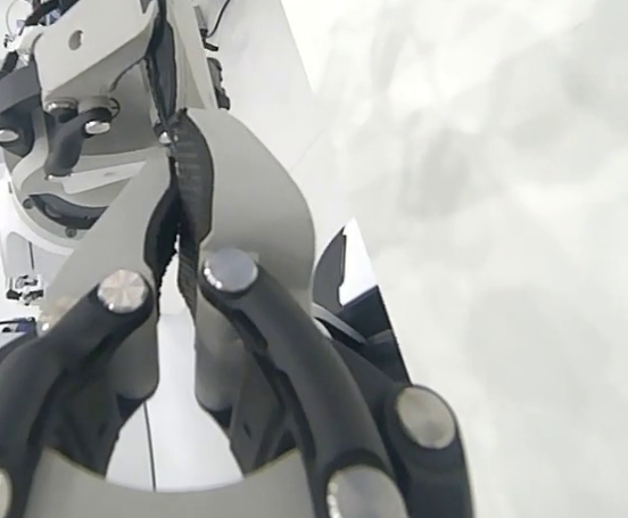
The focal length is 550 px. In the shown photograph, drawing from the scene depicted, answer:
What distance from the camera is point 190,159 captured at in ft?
0.340

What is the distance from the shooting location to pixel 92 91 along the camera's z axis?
0.429 ft

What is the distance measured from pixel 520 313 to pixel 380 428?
0.586 feet

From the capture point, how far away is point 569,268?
224 mm

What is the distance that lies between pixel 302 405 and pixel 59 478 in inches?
1.27

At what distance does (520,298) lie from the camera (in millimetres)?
243

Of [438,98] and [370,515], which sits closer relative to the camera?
[370,515]

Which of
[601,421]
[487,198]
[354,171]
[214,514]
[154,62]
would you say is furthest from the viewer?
[354,171]

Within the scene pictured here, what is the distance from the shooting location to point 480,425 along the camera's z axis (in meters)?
0.269

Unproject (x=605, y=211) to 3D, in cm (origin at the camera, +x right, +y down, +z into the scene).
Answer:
(9.8, -2.0, 20.9)

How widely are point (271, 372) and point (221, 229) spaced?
0.090 feet

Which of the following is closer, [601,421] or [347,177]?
[601,421]

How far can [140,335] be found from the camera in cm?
8.3

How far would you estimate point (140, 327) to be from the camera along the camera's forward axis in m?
0.082

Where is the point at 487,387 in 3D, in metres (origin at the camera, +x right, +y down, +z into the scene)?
(0.071, 0.051, 0.263)

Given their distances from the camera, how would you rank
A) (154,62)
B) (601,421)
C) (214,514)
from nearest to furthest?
(214,514)
(154,62)
(601,421)

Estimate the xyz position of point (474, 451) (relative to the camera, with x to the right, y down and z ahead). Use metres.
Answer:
(0.067, 0.080, 0.274)

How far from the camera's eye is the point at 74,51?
119 millimetres

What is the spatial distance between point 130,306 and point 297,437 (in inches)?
1.19

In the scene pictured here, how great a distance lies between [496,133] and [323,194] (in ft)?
4.902

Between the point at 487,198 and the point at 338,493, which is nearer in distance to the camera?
the point at 338,493

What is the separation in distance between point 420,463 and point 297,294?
0.106 feet

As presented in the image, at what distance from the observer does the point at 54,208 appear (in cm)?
22.3
